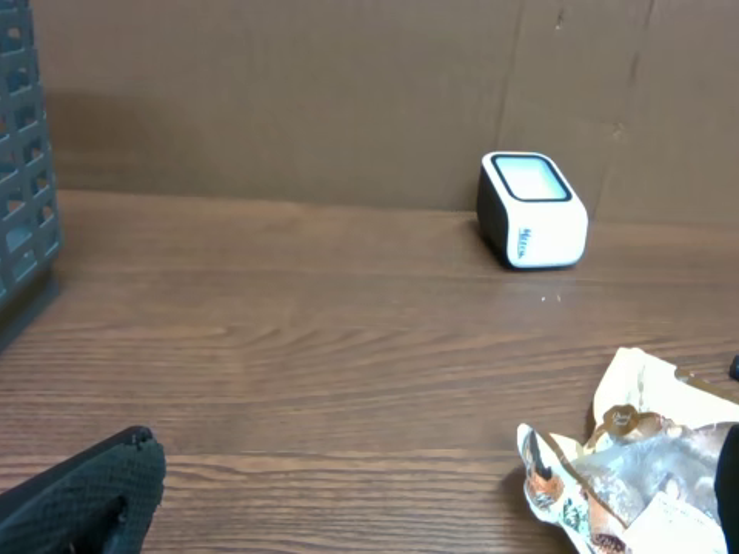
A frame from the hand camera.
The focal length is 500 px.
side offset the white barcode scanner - Right: 97 millimetres.
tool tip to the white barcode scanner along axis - 394 millimetres.
